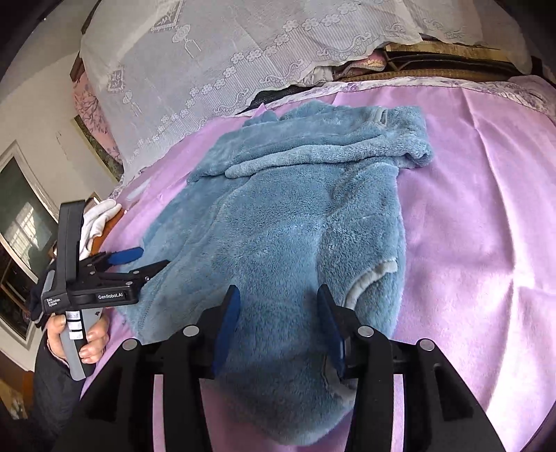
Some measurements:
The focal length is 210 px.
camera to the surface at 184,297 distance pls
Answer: 152 mm.
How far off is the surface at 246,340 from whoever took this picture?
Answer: 110 mm.
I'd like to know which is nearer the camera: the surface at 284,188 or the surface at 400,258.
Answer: The surface at 400,258.
